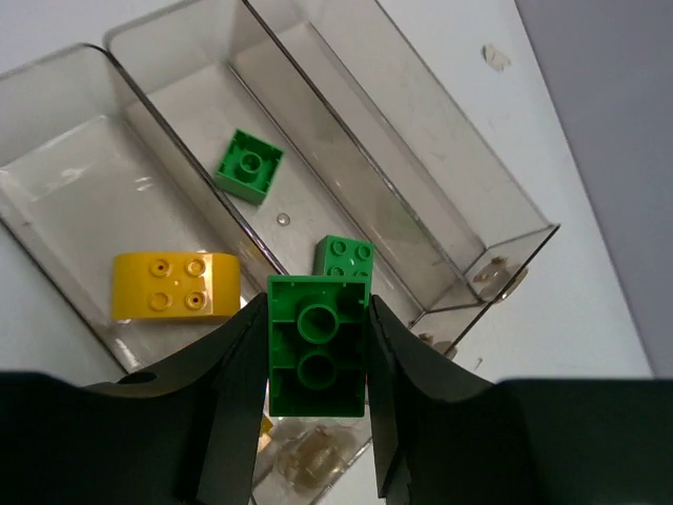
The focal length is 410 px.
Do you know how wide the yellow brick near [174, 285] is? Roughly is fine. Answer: The yellow brick near [174, 285] is roughly 3 cm across.
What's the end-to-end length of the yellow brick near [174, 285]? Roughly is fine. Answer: At full length, the yellow brick near [174, 285] measures close to 6 cm.
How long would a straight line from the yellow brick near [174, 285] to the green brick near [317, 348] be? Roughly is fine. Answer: Taking depth into account, the yellow brick near [174, 285] and the green brick near [317, 348] are 10 cm apart.
